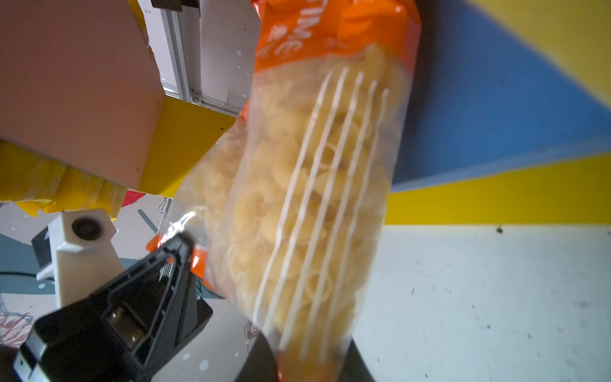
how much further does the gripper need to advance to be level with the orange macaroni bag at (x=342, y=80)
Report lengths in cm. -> 1.4
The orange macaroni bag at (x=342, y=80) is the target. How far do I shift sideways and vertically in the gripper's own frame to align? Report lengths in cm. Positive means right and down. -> +1.4, -8.5
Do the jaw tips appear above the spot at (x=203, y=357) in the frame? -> yes
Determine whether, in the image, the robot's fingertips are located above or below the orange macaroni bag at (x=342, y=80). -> below
